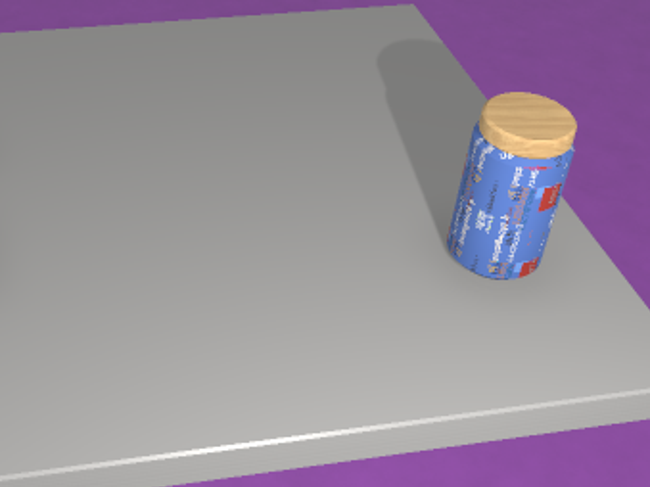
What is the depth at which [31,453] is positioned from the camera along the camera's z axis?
673 millimetres

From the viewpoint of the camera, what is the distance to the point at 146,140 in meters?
0.929

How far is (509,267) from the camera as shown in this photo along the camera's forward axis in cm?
83.5

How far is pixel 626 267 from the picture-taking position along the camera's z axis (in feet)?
6.546

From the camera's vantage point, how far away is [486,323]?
813 millimetres

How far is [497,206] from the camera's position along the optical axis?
0.804 meters

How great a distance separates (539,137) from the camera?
0.775 meters

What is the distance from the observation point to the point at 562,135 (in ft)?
2.558

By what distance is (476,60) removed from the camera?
8.095ft
